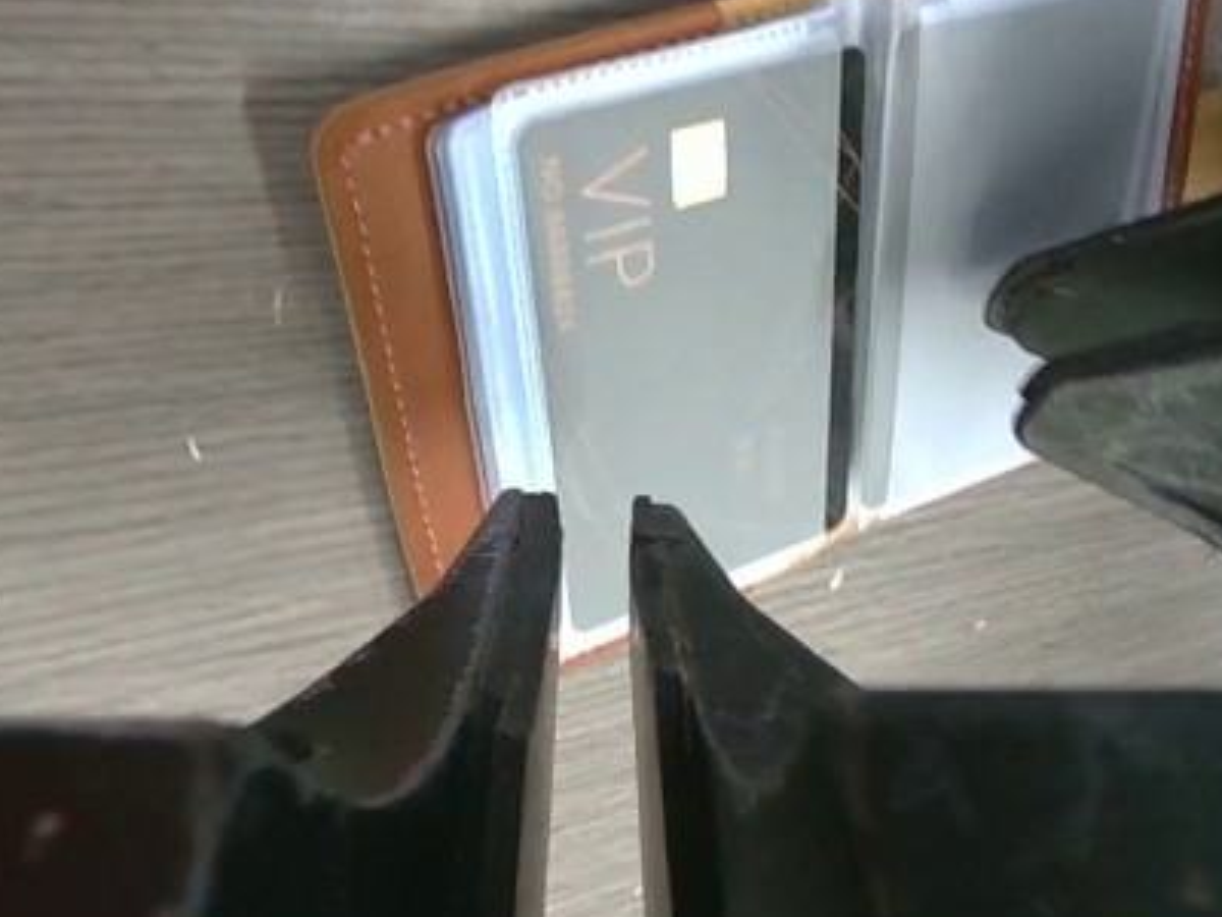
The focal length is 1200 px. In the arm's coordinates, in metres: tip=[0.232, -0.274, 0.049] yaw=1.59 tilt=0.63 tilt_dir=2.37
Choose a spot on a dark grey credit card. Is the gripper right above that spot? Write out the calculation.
Dark grey credit card: pixel (679, 203)
Spot straight below the gripper: (512, 444)
Offset right in the image ≈ 0.026 m
Offset up in the image ≈ 0.032 m
Image right, in the arm's axes = (cos(yaw), sin(yaw)) = (cos(1.59), sin(1.59)) = (-0.019, 1.000)
Image up, in the arm's axes = (-sin(yaw), cos(yaw)) = (-1.000, -0.019)
Move = offset right × image right + offset up × image up = 0.026 × (-0.019, 1.000) + 0.032 × (-1.000, -0.019) = (-0.032, 0.025) m
Goal = tip + move = (0.232, -0.274) + (-0.032, 0.025) = (0.200, -0.249) m
Length of the move = √((-0.032)² + 0.025²) = 0.041 m
Lined up (within 0.02 m)? 0.041 ≥ 0.02, so no
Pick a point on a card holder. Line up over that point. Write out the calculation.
Card holder: pixel (951, 142)
Spot straight below the gripper: (512, 444)
Offset right in the image ≈ 0.074 m
Offset up in the image ≈ 0.035 m
Image right, in the arm's axes = (cos(yaw), sin(yaw)) = (cos(1.59), sin(1.59)) = (-0.019, 1.000)
Image up, in the arm's axes = (-sin(yaw), cos(yaw)) = (-1.000, -0.019)
Move = offset right × image right + offset up × image up = 0.074 × (-0.019, 1.000) + 0.035 × (-1.000, -0.019) = (-0.036, 0.073) m
Goal = tip + move = (0.232, -0.274) + (-0.036, 0.073) = (0.196, -0.201) m
Length of the move = √((-0.036)² + 0.073²) = 0.081 m
Lined up before the move (within 0.02 m)? 0.081 ≥ 0.02, so no
